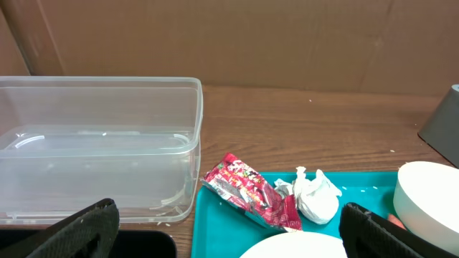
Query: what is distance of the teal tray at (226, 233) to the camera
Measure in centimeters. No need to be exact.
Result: 26
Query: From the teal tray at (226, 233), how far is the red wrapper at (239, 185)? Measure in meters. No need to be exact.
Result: 0.06
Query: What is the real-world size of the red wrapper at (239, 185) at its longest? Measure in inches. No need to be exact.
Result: 5
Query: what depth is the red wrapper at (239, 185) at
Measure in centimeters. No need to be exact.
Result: 29
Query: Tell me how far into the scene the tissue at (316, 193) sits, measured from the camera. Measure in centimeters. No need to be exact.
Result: 28
